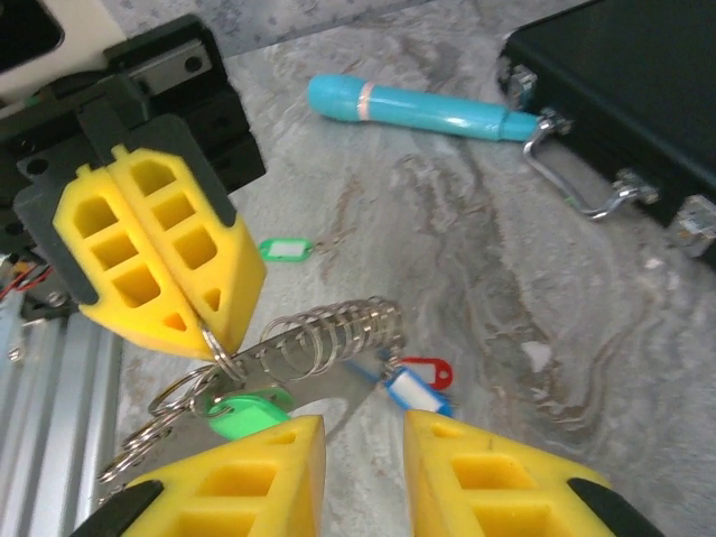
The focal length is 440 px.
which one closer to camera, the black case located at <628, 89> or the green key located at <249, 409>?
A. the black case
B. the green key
B

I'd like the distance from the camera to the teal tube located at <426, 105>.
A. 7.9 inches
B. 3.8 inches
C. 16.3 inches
C

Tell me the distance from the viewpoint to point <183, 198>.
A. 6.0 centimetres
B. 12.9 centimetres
B

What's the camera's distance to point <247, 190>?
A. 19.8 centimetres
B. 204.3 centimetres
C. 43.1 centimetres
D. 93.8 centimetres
C

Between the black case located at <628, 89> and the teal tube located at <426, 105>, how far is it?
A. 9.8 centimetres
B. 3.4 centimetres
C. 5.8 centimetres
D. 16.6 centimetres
D

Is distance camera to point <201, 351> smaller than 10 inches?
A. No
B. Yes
B

